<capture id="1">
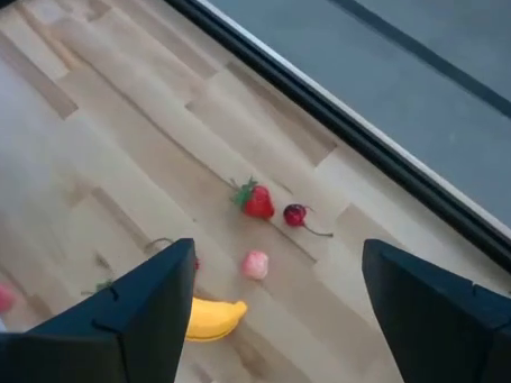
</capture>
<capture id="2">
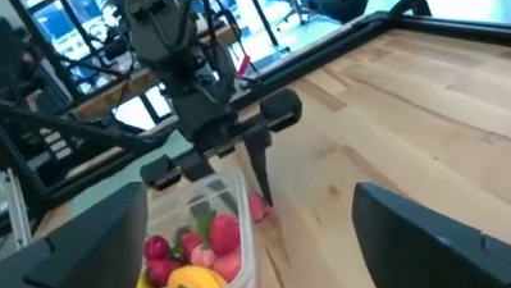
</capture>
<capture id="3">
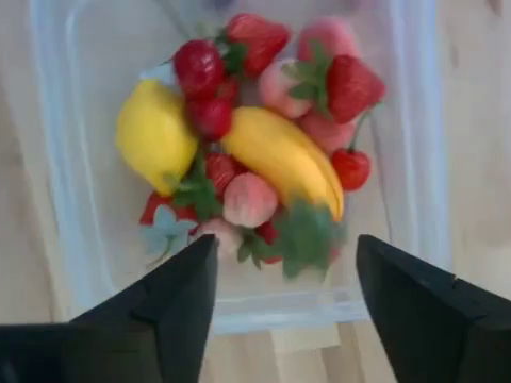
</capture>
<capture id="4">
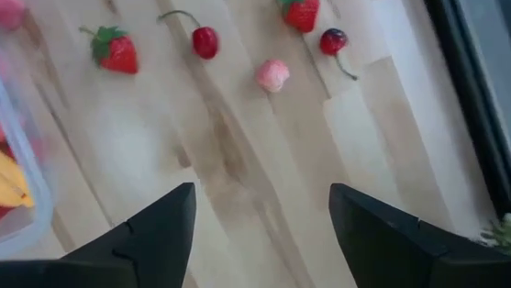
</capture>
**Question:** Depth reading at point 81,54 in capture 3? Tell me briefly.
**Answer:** 21.5 cm, roughly.

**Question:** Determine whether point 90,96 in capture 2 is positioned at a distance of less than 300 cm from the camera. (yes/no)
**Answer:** yes

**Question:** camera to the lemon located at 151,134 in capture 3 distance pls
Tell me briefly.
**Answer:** Close to 17.6 cm.

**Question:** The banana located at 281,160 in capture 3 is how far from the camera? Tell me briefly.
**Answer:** Around 17.5 cm.

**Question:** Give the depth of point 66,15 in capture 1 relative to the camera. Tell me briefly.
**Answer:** Looks like 48.6 cm.

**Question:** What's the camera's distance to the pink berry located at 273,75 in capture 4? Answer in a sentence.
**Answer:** The camera is 25.4 cm from the pink berry located at 273,75 in capture 4.

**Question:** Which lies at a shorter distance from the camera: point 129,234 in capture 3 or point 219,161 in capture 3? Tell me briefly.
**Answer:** point 219,161 in capture 3

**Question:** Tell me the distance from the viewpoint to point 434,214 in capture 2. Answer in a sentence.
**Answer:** It's 9.0 cm away.

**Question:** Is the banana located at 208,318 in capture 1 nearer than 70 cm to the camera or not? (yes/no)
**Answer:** yes

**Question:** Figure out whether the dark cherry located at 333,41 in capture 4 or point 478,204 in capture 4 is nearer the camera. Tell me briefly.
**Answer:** Going with the dark cherry located at 333,41 in capture 4.

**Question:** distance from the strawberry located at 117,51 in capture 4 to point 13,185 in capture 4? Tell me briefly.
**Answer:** Straight line: 12.6 cm.

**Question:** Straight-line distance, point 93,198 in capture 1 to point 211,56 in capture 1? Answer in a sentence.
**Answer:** My estimate is 22.6 cm.

